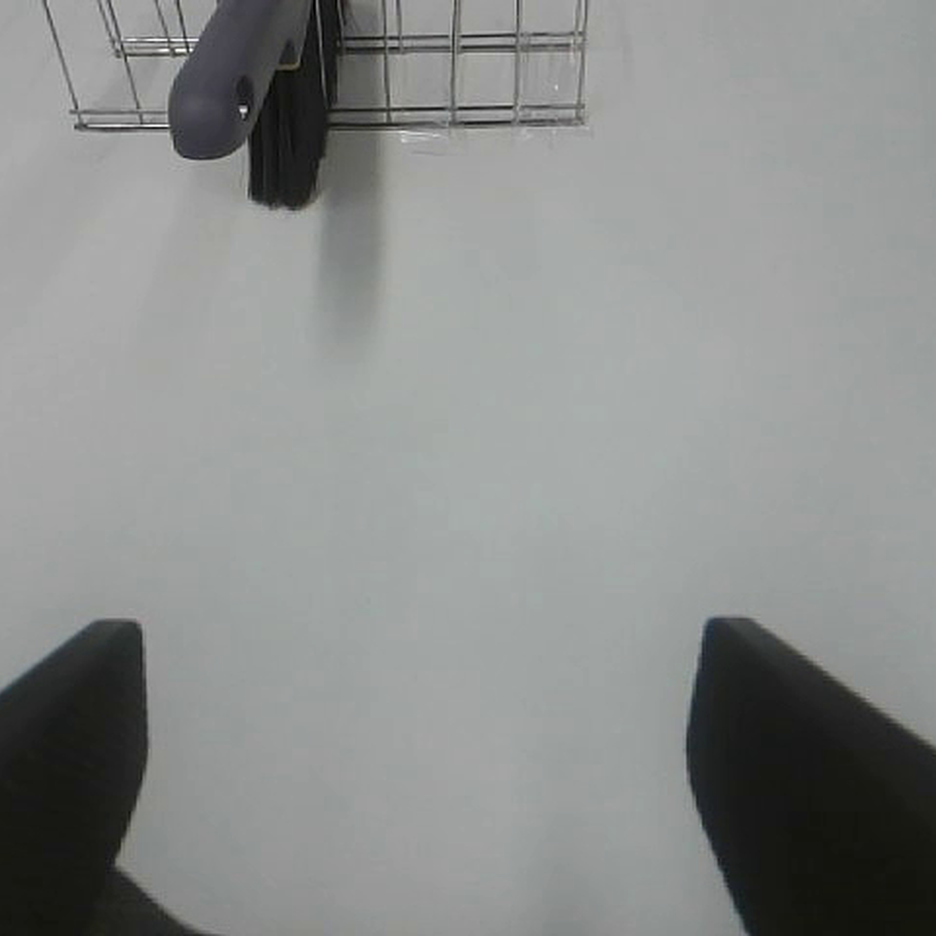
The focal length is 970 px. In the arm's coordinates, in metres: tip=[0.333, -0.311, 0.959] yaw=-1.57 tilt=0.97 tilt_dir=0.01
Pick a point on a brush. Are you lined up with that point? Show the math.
Brush: pixel (264, 67)
Spot straight below the gripper: below the picture
Offset right in the picture ~ -0.057 m
Offset up in the picture ~ 0.298 m
Picture right, in the arm's axes = (cos(yaw), sin(yaw)) = (cos(-1.57), sin(-1.57)) = (0.001, -1.000)
Picture up, in the arm's axes = (-sin(yaw), cos(yaw)) = (1.000, 0.001)
Move = offset right * picture right + offset up * picture up = -0.057 * (0.001, -1.000) + 0.298 * (1.000, 0.001) = (0.298, 0.057) m
Target = tip + move = (0.333, -0.311) + (0.298, 0.057) = (0.631, -0.254) m
Length of the move = sqrt(0.298**2 + 0.057**2) = 0.303 m
Lined up (within 0.02 m)? 0.303 >= 0.02, so no
